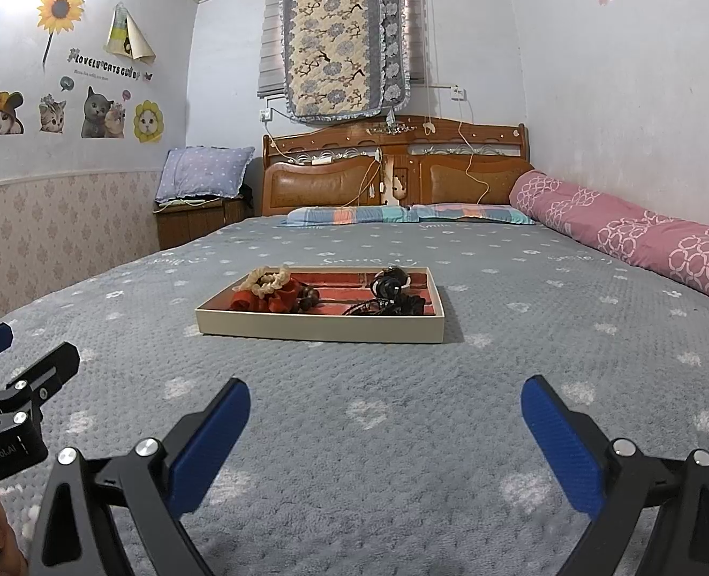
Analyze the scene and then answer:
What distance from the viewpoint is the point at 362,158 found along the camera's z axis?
198.2cm

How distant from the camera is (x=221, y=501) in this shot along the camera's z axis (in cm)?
16.9

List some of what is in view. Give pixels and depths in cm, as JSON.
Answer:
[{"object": "tray", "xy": [324, 329], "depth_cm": 39.2}]

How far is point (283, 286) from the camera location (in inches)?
18.68

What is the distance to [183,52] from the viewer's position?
6.125 ft

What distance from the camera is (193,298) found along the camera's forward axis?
0.574 m

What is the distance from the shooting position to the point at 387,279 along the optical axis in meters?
0.480

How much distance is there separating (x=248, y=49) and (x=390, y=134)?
4.360ft

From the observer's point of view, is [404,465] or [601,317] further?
[601,317]

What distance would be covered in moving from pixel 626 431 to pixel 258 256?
934 millimetres

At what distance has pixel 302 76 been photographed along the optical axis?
6.116 ft

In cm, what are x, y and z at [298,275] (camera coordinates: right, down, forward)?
(-10.8, -2.3, 62.7)

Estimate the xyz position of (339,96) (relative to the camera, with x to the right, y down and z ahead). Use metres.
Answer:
(-0.123, -1.242, 1.895)

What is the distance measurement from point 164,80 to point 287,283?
7.778ft

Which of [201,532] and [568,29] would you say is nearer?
[201,532]

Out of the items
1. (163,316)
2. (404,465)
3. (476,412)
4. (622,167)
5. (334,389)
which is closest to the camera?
(404,465)

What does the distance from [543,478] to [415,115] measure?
2.194m

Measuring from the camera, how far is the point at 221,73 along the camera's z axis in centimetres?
200.5
